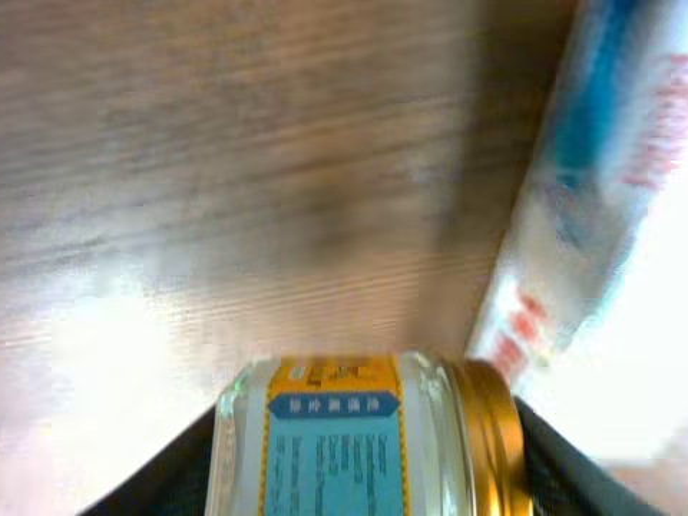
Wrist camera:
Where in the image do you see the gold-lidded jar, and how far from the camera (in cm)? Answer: x=366, y=439, 6.6 centimeters
